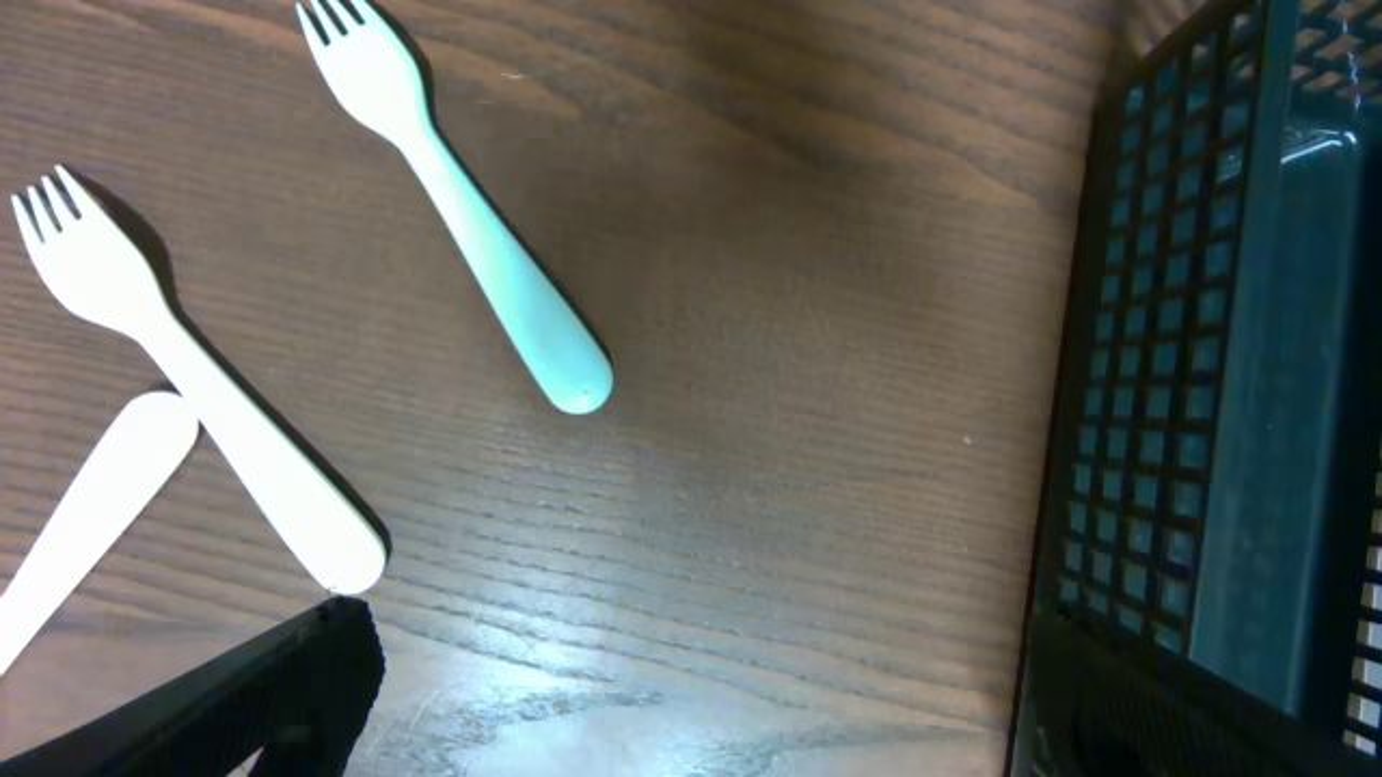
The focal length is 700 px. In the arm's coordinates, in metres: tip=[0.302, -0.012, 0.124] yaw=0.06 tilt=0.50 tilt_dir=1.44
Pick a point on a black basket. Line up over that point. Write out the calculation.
Black basket: pixel (1212, 525)
Spot straight below the gripper: (649, 506)
Gap right in the image ~ 0.127 m
Gap up in the image ~ 0.005 m, after correcting for the viewing angle (in raw pixels, the point is below the landing spot)
Image right, in the arm's axes = (cos(yaw), sin(yaw)) = (cos(0.06), sin(0.06)) = (0.998, 0.060)
Image up, in the arm's axes = (-sin(yaw), cos(yaw)) = (-0.060, 0.998)
Move = gap right * image right + gap up * image up = 0.127 * (0.998, 0.060) + 0.005 * (-0.060, 0.998) = (0.126, 0.013) m
New position = tip + move = (0.302, -0.012) + (0.126, 0.013) = (0.428, 0.001) m
Distance to move = sqrt(0.126**2 + 0.013**2) = 0.127 m
Already lined up (within 0.02 m)? 0.127 >= 0.02, so no
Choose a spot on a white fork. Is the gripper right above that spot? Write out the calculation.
White fork: pixel (93, 268)
Spot straight below the gripper: (649, 506)
Gap right in the image ~ -0.168 m
Gap up in the image ~ 0.072 m
Image right, in the arm's axes = (cos(yaw), sin(yaw)) = (cos(0.06), sin(0.06)) = (0.998, 0.060)
Image up, in the arm's axes = (-sin(yaw), cos(yaw)) = (-0.060, 0.998)
Move = gap right * image right + gap up * image up = -0.168 * (0.998, 0.060) + 0.072 * (-0.060, 0.998) = (-0.172, 0.062) m
New position = tip + move = (0.302, -0.012) + (-0.172, 0.062) = (0.130, 0.050) m
Distance to move = sqrt((-0.172)**2 + 0.062**2) = 0.183 m
Lined up (within 0.02 m)? 0.183 >= 0.02, so no
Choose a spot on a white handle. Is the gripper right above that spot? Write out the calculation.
White handle: pixel (141, 450)
Spot straight below the gripper: (649, 506)
Gap right in the image ~ -0.156 m
Gap up in the image ~ 0.017 m
Image right, in the arm's axes = (cos(yaw), sin(yaw)) = (cos(0.06), sin(0.06)) = (0.998, 0.060)
Image up, in the arm's axes = (-sin(yaw), cos(yaw)) = (-0.060, 0.998)
Move = gap right * image right + gap up * image up = -0.156 * (0.998, 0.060) + 0.017 * (-0.060, 0.998) = (-0.157, 0.008) m
New position = tip + move = (0.302, -0.012) + (-0.157, 0.008) = (0.145, -0.004) m
Distance to move = sqrt((-0.157)**2 + 0.008**2) = 0.157 m
Lined up (within 0.02 m)? 0.157 >= 0.02, so no
